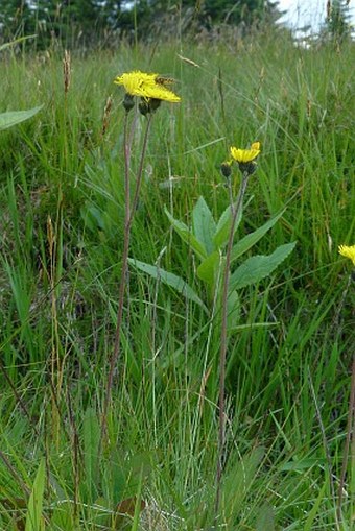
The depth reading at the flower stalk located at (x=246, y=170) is 71.6cm.
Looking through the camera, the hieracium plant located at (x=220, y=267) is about 98.0cm away.
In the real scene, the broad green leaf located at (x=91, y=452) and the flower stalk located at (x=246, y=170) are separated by 24.2cm, point to point.
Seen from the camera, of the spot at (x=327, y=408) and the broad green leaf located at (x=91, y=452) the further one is the spot at (x=327, y=408).
